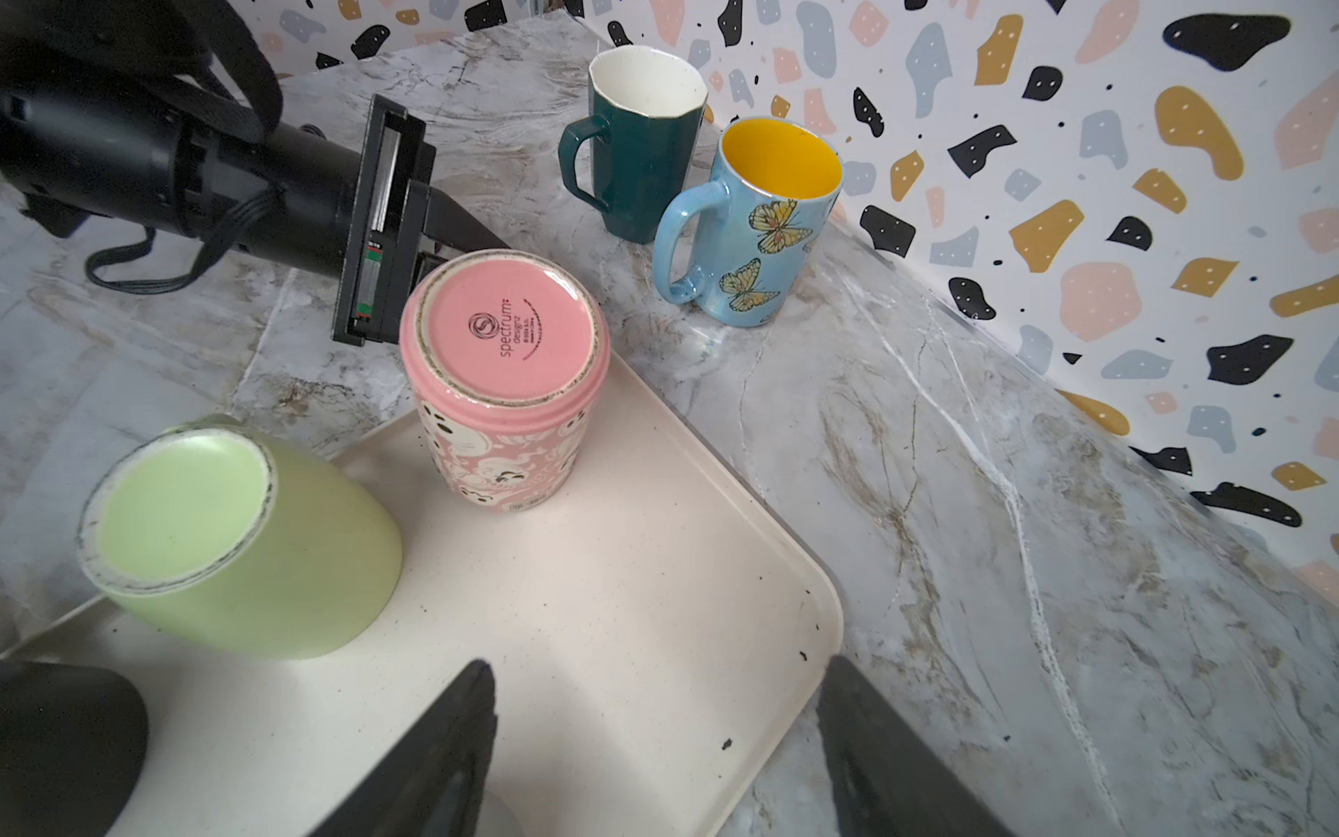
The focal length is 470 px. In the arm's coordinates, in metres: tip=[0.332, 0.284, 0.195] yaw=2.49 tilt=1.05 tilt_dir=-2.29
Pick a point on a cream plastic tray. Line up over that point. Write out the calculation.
Cream plastic tray: pixel (644, 605)
Going straight down, the gripper lands at: (611, 717)
Error right in the image: about 0.015 m
Error up in the image: about 0.051 m
Image right, in the arm's axes = (cos(yaw), sin(yaw)) = (cos(2.49), sin(2.49)) = (-0.795, 0.606)
Image up, in the arm's axes = (-sin(yaw), cos(yaw)) = (-0.606, -0.795)
Move = error right * image right + error up * image up = 0.015 * (-0.795, 0.606) + 0.051 * (-0.606, -0.795) = (-0.043, -0.031) m
New position = tip + move = (0.332, 0.284) + (-0.043, -0.031) = (0.289, 0.253) m
Length of the move = sqrt((-0.043)^2 + (-0.031)^2) = 0.053 m
Already lined up (within 0.02 m)? 0.053 >= 0.02, so no
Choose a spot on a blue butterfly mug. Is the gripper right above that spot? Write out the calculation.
Blue butterfly mug: pixel (764, 201)
Going straight down, the gripper lands at: (611, 717)
Error right in the image: about 0.074 m
Error up in the image: about 0.248 m
Image right, in the arm's axes = (cos(yaw), sin(yaw)) = (cos(2.49), sin(2.49)) = (-0.795, 0.606)
Image up, in the arm's axes = (-sin(yaw), cos(yaw)) = (-0.606, -0.795)
Move = error right * image right + error up * image up = 0.074 * (-0.795, 0.606) + 0.248 * (-0.606, -0.795) = (-0.209, -0.152) m
New position = tip + move = (0.332, 0.284) + (-0.209, -0.152) = (0.123, 0.132) m
Length of the move = sqrt((-0.209)^2 + (-0.152)^2) = 0.258 m
Lined up (within 0.02 m)? 0.258 >= 0.02, so no
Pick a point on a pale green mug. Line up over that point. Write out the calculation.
Pale green mug: pixel (234, 542)
Going straight down, the gripper lands at: (611, 717)
Error right in the image: about -0.137 m
Error up in the image: about 0.045 m
Image right, in the arm's axes = (cos(yaw), sin(yaw)) = (cos(2.49), sin(2.49)) = (-0.795, 0.606)
Image up, in the arm's axes = (-sin(yaw), cos(yaw)) = (-0.606, -0.795)
Move = error right * image right + error up * image up = -0.137 * (-0.795, 0.606) + 0.045 * (-0.606, -0.795) = (0.082, -0.119) m
New position = tip + move = (0.332, 0.284) + (0.082, -0.119) = (0.414, 0.165) m
Length of the move = sqrt(0.082^2 + (-0.119)^2) = 0.145 m
Already lined up (within 0.02 m)? 0.145 >= 0.02, so no
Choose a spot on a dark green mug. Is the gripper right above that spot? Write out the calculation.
Dark green mug: pixel (648, 91)
Going straight down, the gripper lands at: (611, 717)
Error right in the image: about 0.004 m
Error up in the image: about 0.385 m
Image right, in the arm's axes = (cos(yaw), sin(yaw)) = (cos(2.49), sin(2.49)) = (-0.795, 0.606)
Image up, in the arm's axes = (-sin(yaw), cos(yaw)) = (-0.606, -0.795)
Move = error right * image right + error up * image up = 0.004 * (-0.795, 0.606) + 0.385 * (-0.606, -0.795) = (-0.236, -0.304) m
New position = tip + move = (0.332, 0.284) + (-0.236, -0.304) = (0.096, -0.020) m
Length of the move = sqrt((-0.236)^2 + (-0.304)^2) = 0.385 m
Lined up (within 0.02 m)? 0.385 >= 0.02, so no
